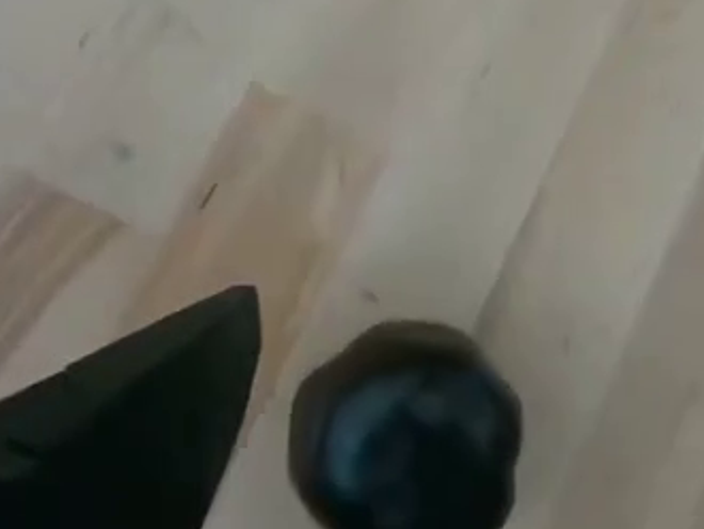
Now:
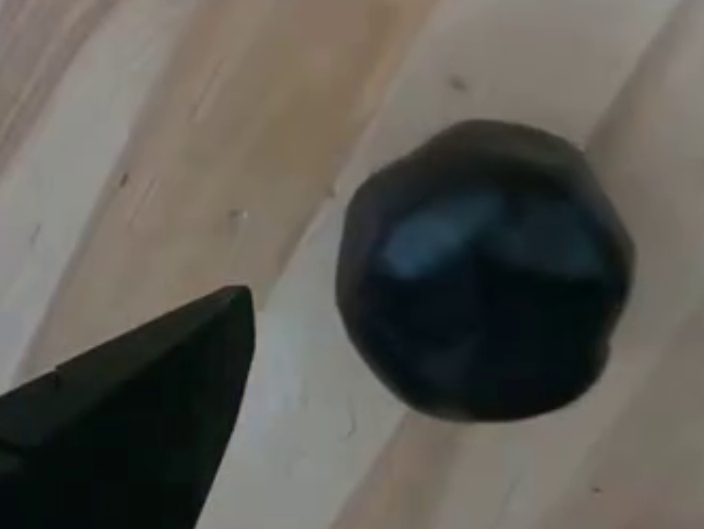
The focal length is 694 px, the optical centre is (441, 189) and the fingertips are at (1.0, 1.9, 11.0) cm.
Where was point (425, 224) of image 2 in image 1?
[363, 399]
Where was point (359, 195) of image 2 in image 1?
[303, 387]
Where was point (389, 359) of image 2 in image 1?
[341, 517]
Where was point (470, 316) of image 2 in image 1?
[403, 471]
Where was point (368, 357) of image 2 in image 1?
[321, 521]
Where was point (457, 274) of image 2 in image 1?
[392, 434]
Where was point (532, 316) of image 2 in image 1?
[454, 462]
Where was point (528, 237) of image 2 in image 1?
[444, 399]
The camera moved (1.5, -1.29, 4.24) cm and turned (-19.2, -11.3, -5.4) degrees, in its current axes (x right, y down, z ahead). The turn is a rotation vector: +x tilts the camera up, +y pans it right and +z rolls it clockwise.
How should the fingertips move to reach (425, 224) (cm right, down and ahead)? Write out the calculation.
Match in image 1: (363, 399)
Lens distortion: small
Corrected for the turn = (363, 399) rotated by (19.2, 11.3, 5.4) degrees = (494, 158)
Shift in x = 494 - 425 = 69 px
Pixels from centre = 494 - 441 = 53 px
Depth = (focal length * move right - pixels from centre * move ahead) / shift = (694 * 1.5 - 53 * 4.24) / 69 = (1041 - 224.72) / 69 = 816.28 / 69 = 11.8 cm
Right of the camera = (x - centre x) * depth / focal length = (425 - 441) * 11.8 / 694 = -0.3 cm
Down from the camera = (y - centre y) * depth / focal length = (224 - 189) * 11.8 / 694 = 0.6 cm
From the fingertips = (right, down, depth) - fingertips = (-0.3, 0.6, 11.8) - (1.0, 1.9, 11.0) = (-1.3, -1.3, 0.8) cm
Between the fingers? maybe
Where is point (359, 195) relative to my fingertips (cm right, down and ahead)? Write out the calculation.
Match in image 1: (303, 387)
Lens distortion: small
Corrected for the turn = (303, 387) rotated by (19.2, 11.3, 5.4) degrees = (439, 141)
Shift in x = 439 - 359 = 80 px
Pixels from centre = 439 - 441 = -2 px
Depth = (focal length * move right - pixels from centre * move ahead) / shift = (694 * 1.5 - (-2) * 4.24) / 80 = (1041 - (-8.48)) / 80 = 1049.48 / 80 = 13.1 cm
Right of the camera = (x - centre x) * depth / focal length = (359 - 441) * 13.1 / 694 = -1.5 cm
Down from the camera = (y - centre y) * depth / focal length = (195 - 189) * 13.1 / 694 = 0.1 cm
From the fingertips = (right, down, depth) - fingertips = (-1.5, 0.1, 13.1) - (1.0, 1.9, 11.0) = (-2.5, -1.8, 2.1) cm
Between the fingers? no
